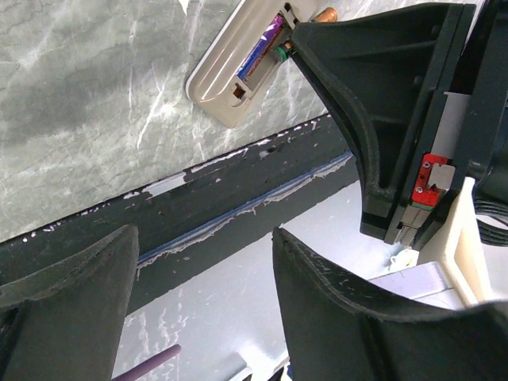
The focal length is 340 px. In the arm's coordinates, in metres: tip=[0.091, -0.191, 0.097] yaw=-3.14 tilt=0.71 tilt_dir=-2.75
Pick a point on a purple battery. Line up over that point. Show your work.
Purple battery: pixel (274, 29)
Going straight down, the gripper lands at: (115, 150)
Error right in the image ≈ 0.099 m
Error up in the image ≈ 0.061 m
Image right, in the arm's axes = (cos(yaw), sin(yaw)) = (cos(-3.14), sin(-3.14)) = (-1.000, -0.002)
Image up, in the arm's axes = (-sin(yaw), cos(yaw)) = (0.002, -1.000)
Move = error right × image right + error up × image up = 0.099 × (-1.000, -0.002) + 0.061 × (0.002, -1.000) = (-0.099, -0.061) m
New position = tip + move = (0.091, -0.191) + (-0.099, -0.061) = (-0.008, -0.252) m
Length of the move = √((-0.099)² + (-0.061)²) = 0.116 m
Lined up before the move (within 0.02 m)? 0.116 ≥ 0.02, so no
